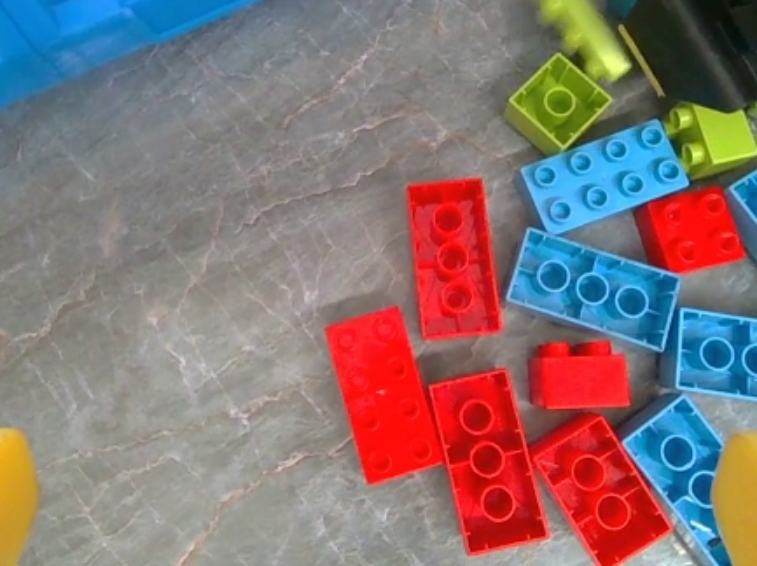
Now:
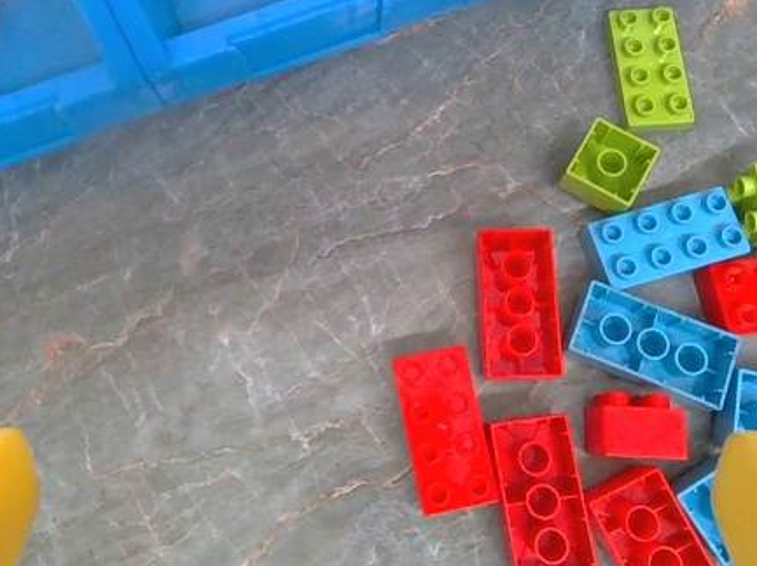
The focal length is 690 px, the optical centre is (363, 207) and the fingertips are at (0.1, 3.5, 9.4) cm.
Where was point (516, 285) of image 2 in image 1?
[449, 239]
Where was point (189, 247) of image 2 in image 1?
[108, 225]
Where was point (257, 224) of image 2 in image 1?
[179, 196]
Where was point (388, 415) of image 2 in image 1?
[328, 383]
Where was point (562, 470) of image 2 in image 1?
[505, 426]
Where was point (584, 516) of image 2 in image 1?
[529, 470]
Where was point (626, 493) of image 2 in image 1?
[572, 442]
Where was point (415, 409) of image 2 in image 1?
[351, 377]
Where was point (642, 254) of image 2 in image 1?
[577, 196]
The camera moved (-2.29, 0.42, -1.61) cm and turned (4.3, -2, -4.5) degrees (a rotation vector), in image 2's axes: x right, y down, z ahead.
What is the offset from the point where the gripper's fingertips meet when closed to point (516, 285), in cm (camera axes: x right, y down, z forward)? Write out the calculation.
Match in image 1: (449, 239)
Lens distortion: small
With the camera's turn undone = (449, 239) rotated by (-4.3, 2, 4.5) degrees = (469, 299)
Parallax in x = 469 - 516 = -47 px
Pixels from centre = 469 - 363 = 106 px
Depth = (focal length · move right - pixels from centre · move ahead) / parallax = (690 · (-2.29) - 106 · (-1.61)) / (-47) = (-1580.1 - (-170.66)) / (-47) = -1409.44 / (-47) = 30.0 cm
Right of the camera = (x - centre x) · depth / focal length = (516 - 363) · 30.0 / 690 = 6.7 cm
Down from the camera = (y - centre y) · depth / focal length = (285 - 207) · 30.0 / 690 = 3.4 cm
From the fingertips = (right, down, depth) - fingertips = (6.7, 3.4, 30.0) - (0.1, 3.5, 9.4) = (6.6, -0.1, 20.6) cm
Between the fingers? no
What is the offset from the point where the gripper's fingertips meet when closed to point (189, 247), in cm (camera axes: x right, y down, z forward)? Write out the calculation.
Match in image 1: (108, 225)
Lens distortion: small
With the camera's turn undone = (108, 225) rotated by (-4.3, 2, 4.5) degrees = (132, 257)
Parallax in x = 132 - 189 = -57 px
Pixels from centre = 132 - 363 = -231 px
Depth = (focal length · move right - pixels from centre · move ahead) / parallax = (690 · (-2.29) - (-231) · (-1.61)) / (-57) = (-1580.1 - 371.91) / (-57) = -1952.01 / (-57) = 34.2 cm
Right of the camera = (x - centre x) · depth / focal length = (189 - 363) · 34.2 / 690 = -8.6 cm
Down from the camera = (y - centre y) · depth / focal length = (247 - 207) · 34.2 / 690 = 2.0 cm
From the fingertips = (right, down, depth) - fingertips = (-8.6, 2.0, 34.2) - (0.1, 3.5, 9.4) = (-8.7, -1.5, 24.8) cm
Between the fingers? no
